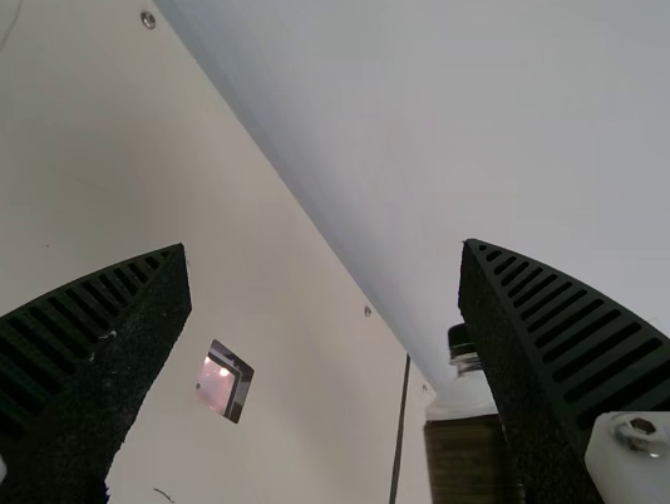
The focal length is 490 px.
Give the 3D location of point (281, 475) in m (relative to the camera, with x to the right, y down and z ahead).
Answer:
(-0.053, 0.225, 0.493)

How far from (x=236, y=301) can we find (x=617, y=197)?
1.402ft

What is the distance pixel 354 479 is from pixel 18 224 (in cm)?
48.5

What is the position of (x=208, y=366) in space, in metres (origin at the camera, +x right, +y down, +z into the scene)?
(-0.109, 0.099, 0.429)

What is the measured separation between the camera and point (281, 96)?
1.657 feet

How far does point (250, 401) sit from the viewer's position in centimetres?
47.0

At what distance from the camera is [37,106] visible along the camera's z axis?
0.325m

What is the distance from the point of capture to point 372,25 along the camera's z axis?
1.412 ft

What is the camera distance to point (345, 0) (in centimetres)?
41.6

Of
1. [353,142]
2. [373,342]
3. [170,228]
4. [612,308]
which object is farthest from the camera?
[373,342]

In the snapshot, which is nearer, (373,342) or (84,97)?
(84,97)

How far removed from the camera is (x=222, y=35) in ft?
1.514

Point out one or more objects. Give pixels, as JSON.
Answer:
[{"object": "bottle", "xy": [469, 474]}]

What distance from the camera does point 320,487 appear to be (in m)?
0.548

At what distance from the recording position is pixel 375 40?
1.444 ft

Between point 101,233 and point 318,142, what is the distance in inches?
10.41

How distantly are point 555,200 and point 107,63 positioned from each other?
46.6cm

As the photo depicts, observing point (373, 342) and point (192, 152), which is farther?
point (373, 342)
